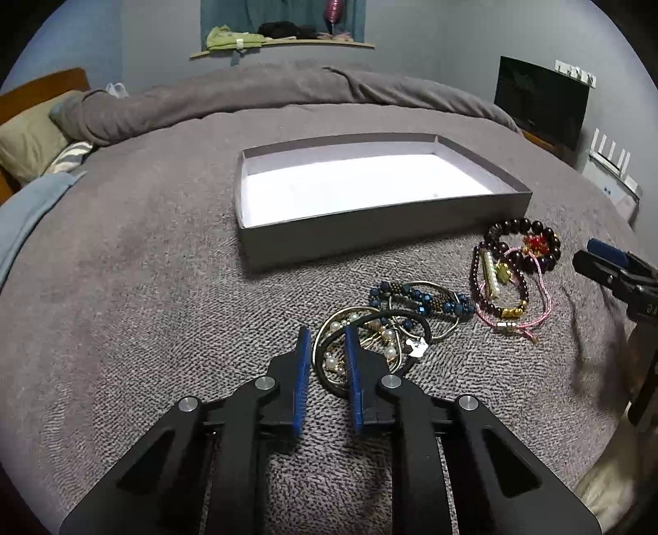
<question>So how far away from us is the box @ (383, 222) in this picture? (Unit: cm) Tell me briefly.</question>
<answer>In this image, the depth of the box @ (383, 222) is roughly 16.8 cm.</answer>
<question>Give me the range from the camera to the bed @ (123, 288). (Unit: cm) Tell me briefly.</question>
<answer>From where the picture was taken, the bed @ (123, 288) is about 15.8 cm away.</answer>
<question>Range to the point at (543, 265)? (Unit: cm) Tell me briefly.</question>
<answer>The point at (543, 265) has a depth from the camera of 16.2 cm.</answer>
<question>From the camera's viewpoint, is the point at (471, 103) closer in than the point at (452, 255)? (yes/no)</question>
<answer>No.</answer>
<question>How far does the camera sit from the point at (203, 316)? (Unit: cm) Tell me briefly.</question>
<answer>The distance from the camera to the point at (203, 316) is 13.7 cm.</answer>
